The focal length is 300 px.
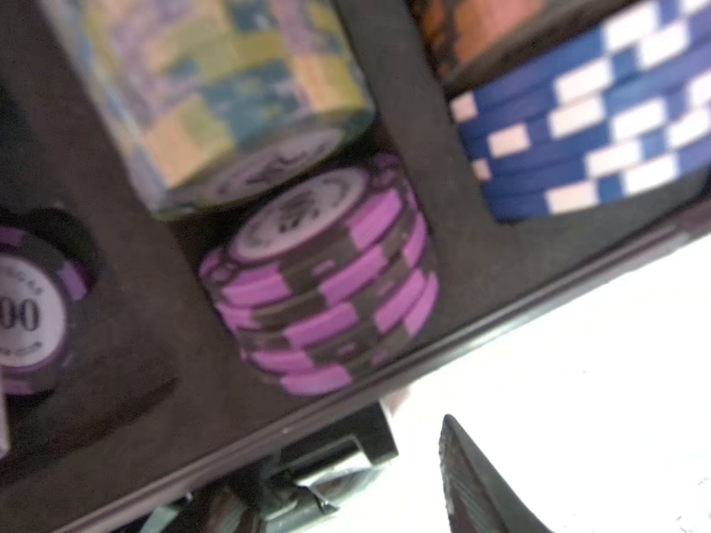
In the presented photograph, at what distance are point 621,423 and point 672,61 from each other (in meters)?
0.129

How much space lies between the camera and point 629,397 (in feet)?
0.389

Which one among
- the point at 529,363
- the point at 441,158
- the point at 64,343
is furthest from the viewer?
the point at 529,363

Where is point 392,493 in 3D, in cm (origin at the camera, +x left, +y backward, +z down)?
(-1.5, -11.8, 8.3)

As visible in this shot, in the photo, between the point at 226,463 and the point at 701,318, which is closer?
the point at 226,463

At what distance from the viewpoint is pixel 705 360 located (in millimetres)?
117

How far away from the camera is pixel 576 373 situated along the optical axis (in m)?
0.112

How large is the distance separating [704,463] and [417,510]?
12.1 centimetres

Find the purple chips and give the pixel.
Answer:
[329,295]

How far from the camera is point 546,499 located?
121 mm

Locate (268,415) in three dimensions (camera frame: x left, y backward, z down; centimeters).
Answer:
(2.0, -7.1, 3.2)

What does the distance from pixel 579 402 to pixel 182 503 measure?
136 mm

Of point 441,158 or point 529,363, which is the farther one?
point 529,363

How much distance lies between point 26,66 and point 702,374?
0.741 feet

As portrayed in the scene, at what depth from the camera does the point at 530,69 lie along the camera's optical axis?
52mm

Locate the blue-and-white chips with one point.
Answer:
(601, 125)

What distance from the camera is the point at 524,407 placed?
0.114m

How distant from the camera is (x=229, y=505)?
0.064 metres

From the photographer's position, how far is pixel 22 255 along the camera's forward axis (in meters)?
0.081
